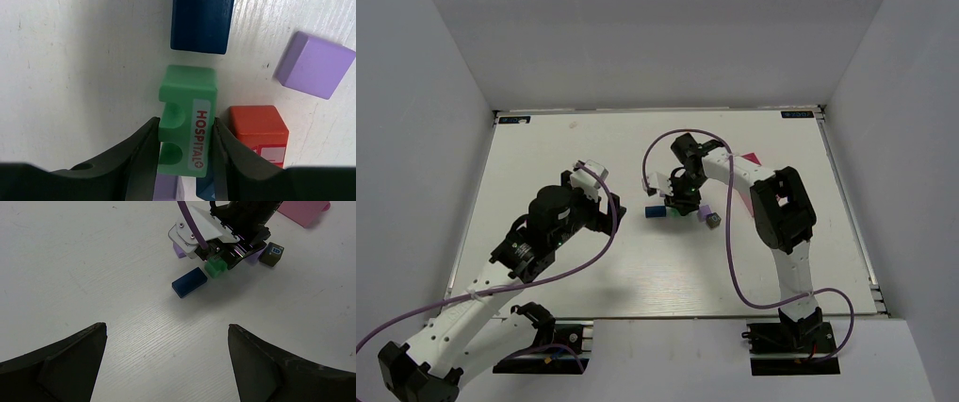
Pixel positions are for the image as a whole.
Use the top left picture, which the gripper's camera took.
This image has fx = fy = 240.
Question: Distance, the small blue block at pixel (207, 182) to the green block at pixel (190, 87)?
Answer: I get 6.6 centimetres.

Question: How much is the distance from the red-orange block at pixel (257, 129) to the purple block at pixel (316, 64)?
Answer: About 4.8 centimetres, straight-line.

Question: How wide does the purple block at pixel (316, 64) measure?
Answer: It measures about 3.4 centimetres.

